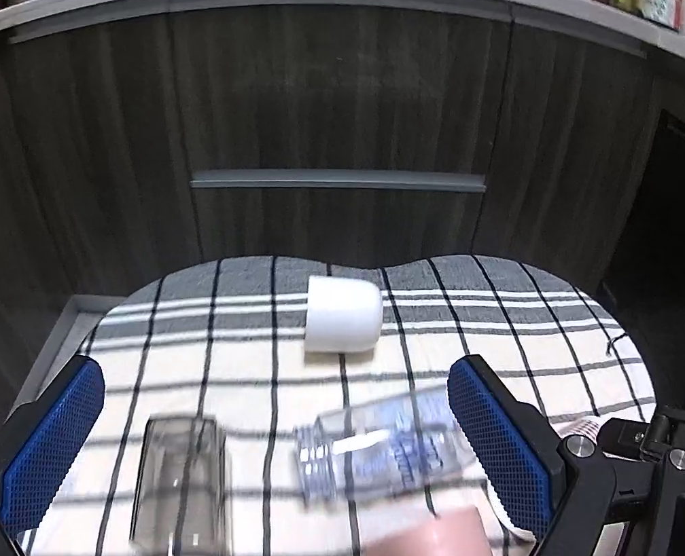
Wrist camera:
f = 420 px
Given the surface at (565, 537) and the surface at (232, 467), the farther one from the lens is the surface at (232, 467).
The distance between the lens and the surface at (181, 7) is 54.1 centimetres.
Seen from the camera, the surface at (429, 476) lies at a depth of 25.3 centimetres.
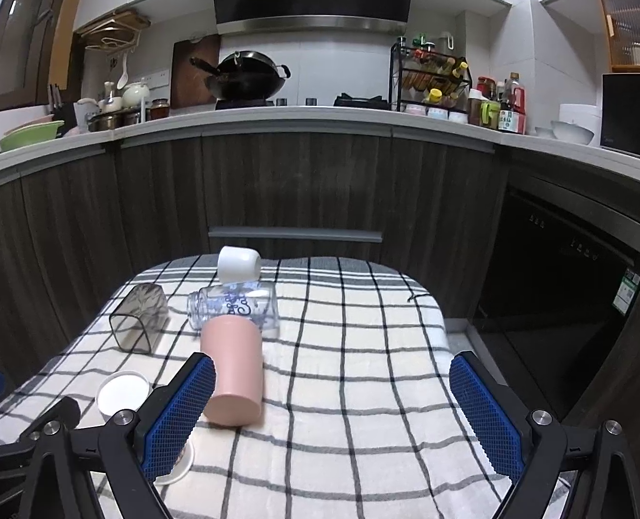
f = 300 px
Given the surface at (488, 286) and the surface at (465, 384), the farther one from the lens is the surface at (488, 286).
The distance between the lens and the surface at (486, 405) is 7.3 centimetres.
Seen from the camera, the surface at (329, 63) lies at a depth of 119.8 centimetres.
